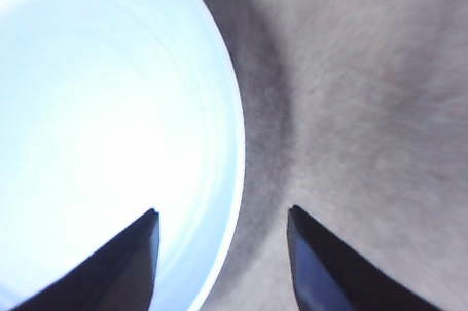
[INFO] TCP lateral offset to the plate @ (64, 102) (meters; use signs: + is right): -0.075
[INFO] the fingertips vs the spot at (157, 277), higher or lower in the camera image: higher
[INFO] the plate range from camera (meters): 0.219
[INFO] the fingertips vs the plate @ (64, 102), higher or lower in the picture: lower
